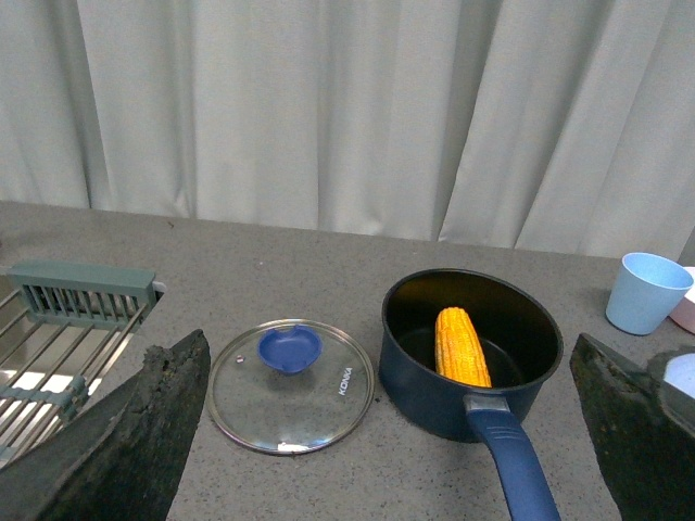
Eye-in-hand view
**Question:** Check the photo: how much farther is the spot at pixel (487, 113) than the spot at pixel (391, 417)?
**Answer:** 15.4 cm

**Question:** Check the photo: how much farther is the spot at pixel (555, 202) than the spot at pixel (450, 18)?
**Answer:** 12.4 cm

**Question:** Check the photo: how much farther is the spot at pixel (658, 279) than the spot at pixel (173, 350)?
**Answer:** 46.5 cm

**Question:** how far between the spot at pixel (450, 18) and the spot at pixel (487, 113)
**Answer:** 12.7 cm

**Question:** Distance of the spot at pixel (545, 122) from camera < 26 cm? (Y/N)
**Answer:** N

